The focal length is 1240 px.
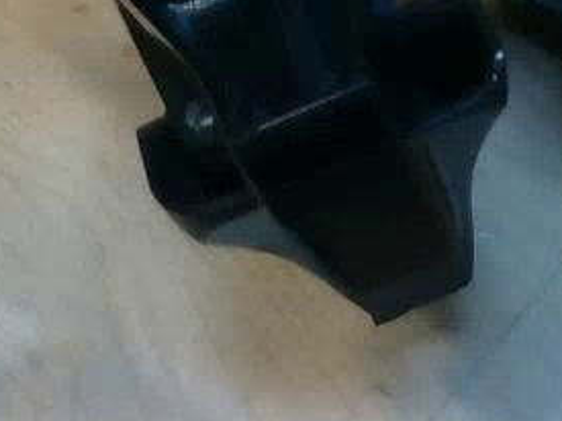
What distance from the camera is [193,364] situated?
0.27 metres

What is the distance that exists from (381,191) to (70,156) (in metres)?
0.13

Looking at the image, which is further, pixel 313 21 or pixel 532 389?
pixel 532 389

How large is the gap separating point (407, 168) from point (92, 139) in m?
0.14

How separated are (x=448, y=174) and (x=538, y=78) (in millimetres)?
119

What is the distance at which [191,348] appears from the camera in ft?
0.90

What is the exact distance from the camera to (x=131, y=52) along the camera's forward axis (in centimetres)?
32.6

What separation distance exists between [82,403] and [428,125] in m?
0.12

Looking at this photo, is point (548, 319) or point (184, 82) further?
point (548, 319)

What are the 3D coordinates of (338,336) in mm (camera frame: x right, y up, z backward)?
(13, -28, -272)

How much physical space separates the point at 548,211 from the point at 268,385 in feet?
0.25

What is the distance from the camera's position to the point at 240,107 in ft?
0.55

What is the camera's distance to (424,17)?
0.19 meters

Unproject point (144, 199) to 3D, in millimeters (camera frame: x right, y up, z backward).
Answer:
(-33, 3, -299)

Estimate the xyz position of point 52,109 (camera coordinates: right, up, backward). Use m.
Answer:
(-0.058, 0.026, -0.317)

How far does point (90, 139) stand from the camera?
310mm

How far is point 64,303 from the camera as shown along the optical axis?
28.3cm

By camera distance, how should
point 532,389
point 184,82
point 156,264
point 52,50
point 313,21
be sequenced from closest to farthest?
point 313,21
point 184,82
point 532,389
point 156,264
point 52,50

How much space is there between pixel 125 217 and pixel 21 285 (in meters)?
0.03

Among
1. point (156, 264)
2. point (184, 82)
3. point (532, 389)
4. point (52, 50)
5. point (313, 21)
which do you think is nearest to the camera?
point (313, 21)

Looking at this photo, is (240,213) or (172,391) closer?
(240,213)

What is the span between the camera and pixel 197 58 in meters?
0.17

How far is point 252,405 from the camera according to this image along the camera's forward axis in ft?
0.87
